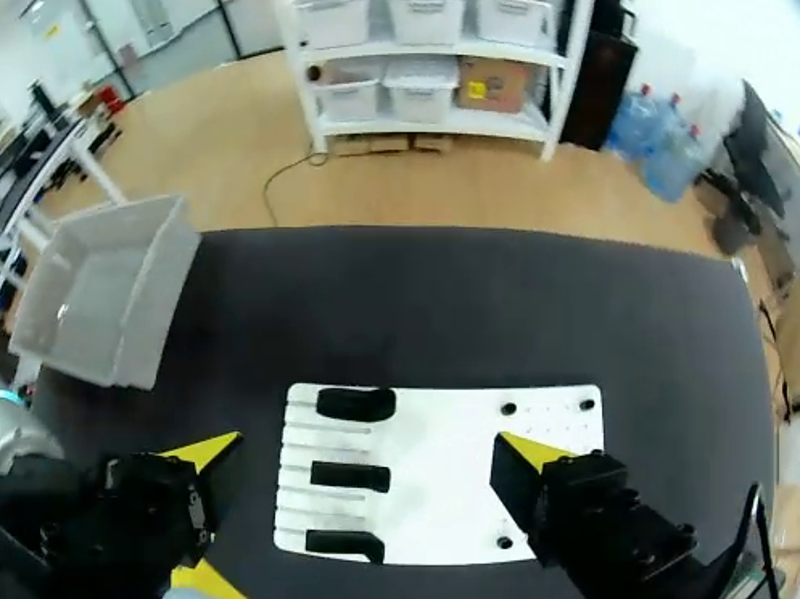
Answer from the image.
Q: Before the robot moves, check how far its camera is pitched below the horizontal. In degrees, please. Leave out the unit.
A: 62
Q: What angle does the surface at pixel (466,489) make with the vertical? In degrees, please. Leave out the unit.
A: 89
